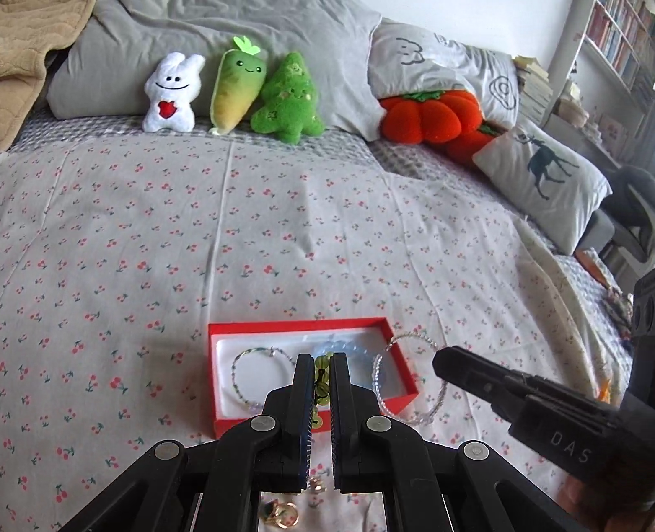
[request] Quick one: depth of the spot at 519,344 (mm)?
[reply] Depth: 404 mm.
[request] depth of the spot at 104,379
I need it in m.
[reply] That's 0.218 m.
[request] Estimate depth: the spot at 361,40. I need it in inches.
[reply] Estimated at 28.4 in.
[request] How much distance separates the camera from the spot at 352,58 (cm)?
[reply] 70.6 cm or so.
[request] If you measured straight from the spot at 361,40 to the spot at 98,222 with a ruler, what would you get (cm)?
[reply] Straight line: 82.9 cm.
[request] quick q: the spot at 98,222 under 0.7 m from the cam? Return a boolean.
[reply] True
